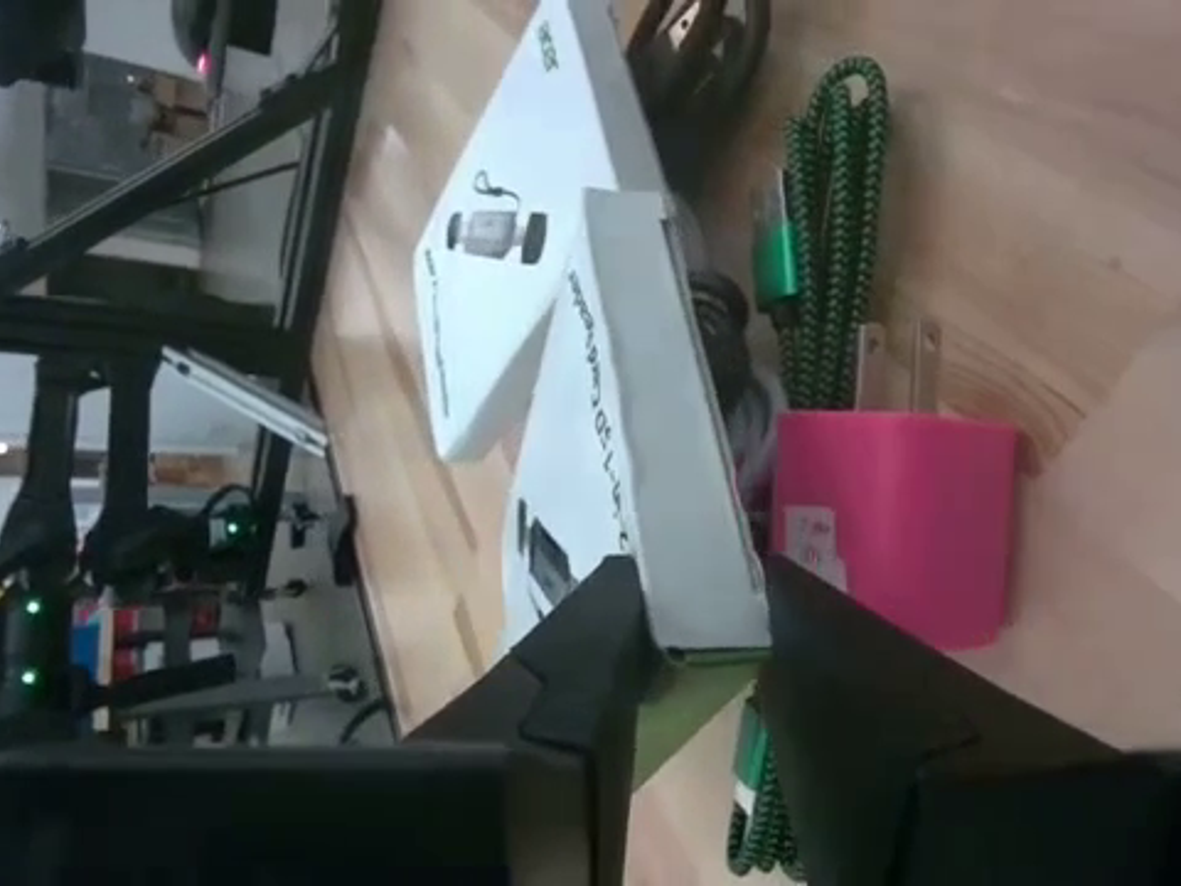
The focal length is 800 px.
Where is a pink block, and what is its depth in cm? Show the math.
Pixel: (891, 478)
Edges: (776, 519), (1009, 537)
Span in pixels = sqrt((1009 - 776)^2 + (537 - 519)^2) = 234 px
Real span ≈ 3.9 cm
Distance from the camera = focal length * real span / span in pixels = 800 * 3.9 / 234 = 13.3 cm
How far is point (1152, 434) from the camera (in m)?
0.122
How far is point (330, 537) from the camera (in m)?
0.533
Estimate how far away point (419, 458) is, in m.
0.417
